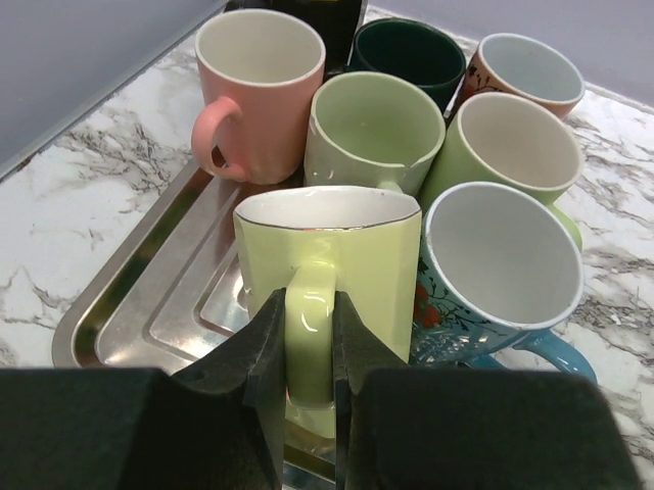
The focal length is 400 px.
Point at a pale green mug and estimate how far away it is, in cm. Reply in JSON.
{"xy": [505, 140], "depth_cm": 27.9}
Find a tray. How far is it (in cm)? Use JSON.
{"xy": [165, 301], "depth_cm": 26.2}
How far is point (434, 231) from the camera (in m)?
0.21
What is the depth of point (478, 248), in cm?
23.3
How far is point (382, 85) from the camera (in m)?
0.28
